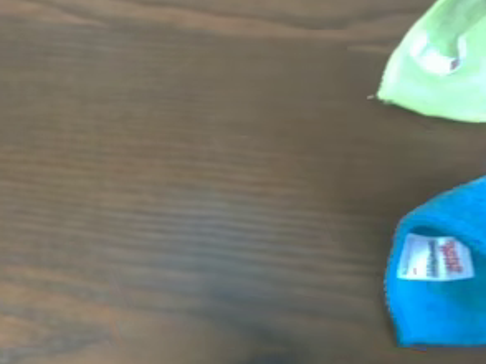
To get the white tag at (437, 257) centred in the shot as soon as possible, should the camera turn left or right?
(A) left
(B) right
B
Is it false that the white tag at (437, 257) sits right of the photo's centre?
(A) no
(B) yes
A
